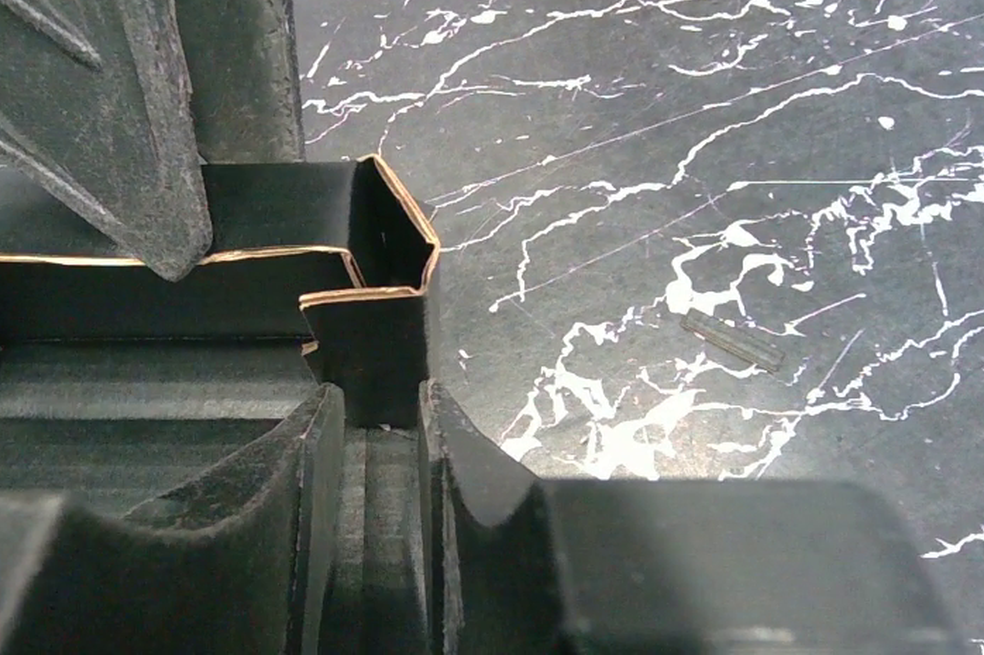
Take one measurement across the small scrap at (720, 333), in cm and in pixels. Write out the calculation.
Actual span ≈ 3.0 cm
Edge pixels: (684, 315), (780, 363)
Apparent span = √((780 - 684)² + (363 - 315)²) = 107 px
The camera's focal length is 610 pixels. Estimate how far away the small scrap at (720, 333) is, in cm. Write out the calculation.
Depth = focal length × actual span / apparent span = 610 × 3.0 / 107 = 17.1 cm
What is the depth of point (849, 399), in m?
0.175
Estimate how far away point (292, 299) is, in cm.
13.3
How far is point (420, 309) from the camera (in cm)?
12.3
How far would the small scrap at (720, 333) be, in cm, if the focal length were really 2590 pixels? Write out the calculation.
Depth = focal length × actual span / apparent span = 2590 × 3.0 / 107 = 72.6 cm
